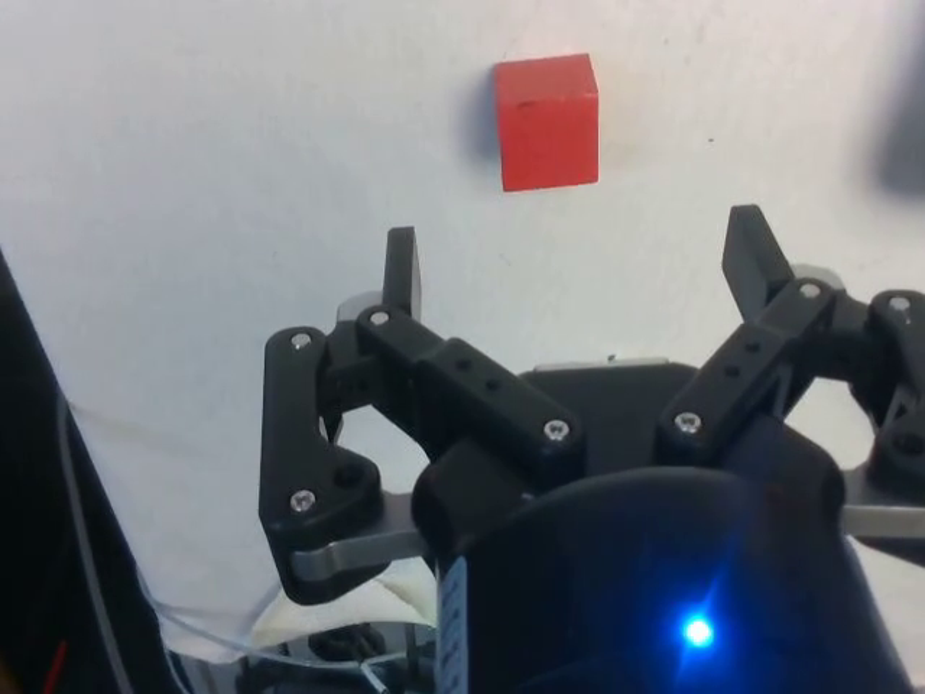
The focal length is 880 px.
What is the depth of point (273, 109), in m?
0.484
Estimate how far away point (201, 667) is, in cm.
92.0
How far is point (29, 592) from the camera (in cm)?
113.5
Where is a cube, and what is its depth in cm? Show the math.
Location: (545, 122)
Edge pixels: (542, 59), (554, 187)
Apparent size = √((554 - 542)² + (187 - 59)²) = 129 px
Actual size ≈ 6.7 cm
Depth = focal length × actual size / apparent size = 880 × 6.7 / 129 = 45.7 cm
